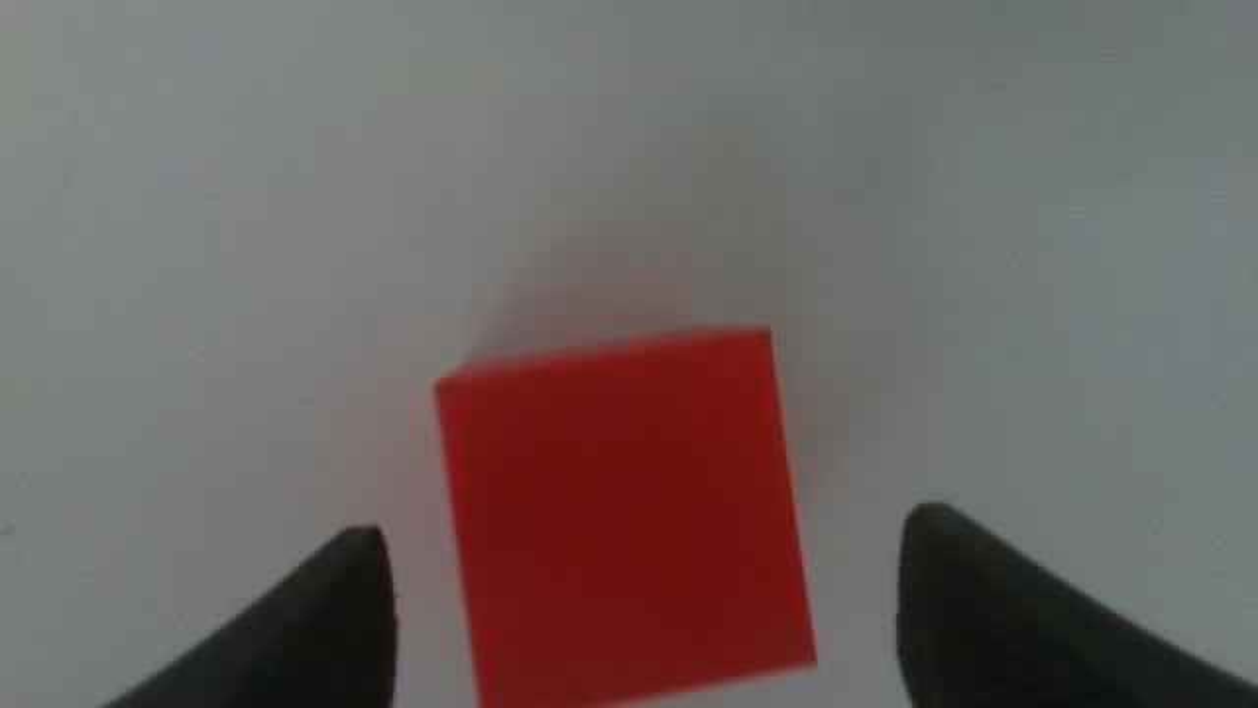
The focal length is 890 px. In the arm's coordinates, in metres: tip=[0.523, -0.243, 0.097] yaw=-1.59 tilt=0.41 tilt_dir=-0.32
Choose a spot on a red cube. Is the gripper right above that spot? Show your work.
Red cube: pixel (628, 514)
Where the gripper would land: (644, 541)
Error right in the picture: about -0.003 m
Error up in the picture: about 0.005 m
Picture right, in the arm's axes = (cos(yaw), sin(yaw)) = (cos(-1.59), sin(-1.59)) = (-0.019, -1.000)
Picture up, in the arm's axes = (-sin(yaw), cos(yaw)) = (1.000, -0.019)
Move = error right * picture right + error up * picture up = -0.003 * (-0.019, -1.000) + 0.005 * (1.000, -0.019) = (0.005, 0.003) m
Target = tip + move = (0.523, -0.243) + (0.005, 0.003) = (0.528, -0.240) m
Distance to move = sqrt(0.005^2 + 0.003^2) = 0.006 m
Lined up (within 0.02 m)? 0.006 < 0.02, so yes
